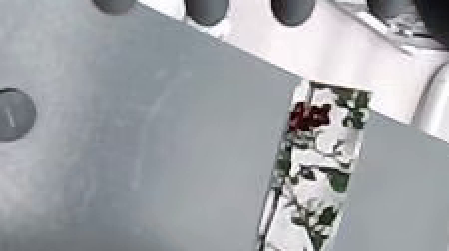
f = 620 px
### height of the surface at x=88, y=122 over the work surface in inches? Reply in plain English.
It's 0.0 in up.

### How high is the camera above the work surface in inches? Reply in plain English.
The camera is at 9.7 in.

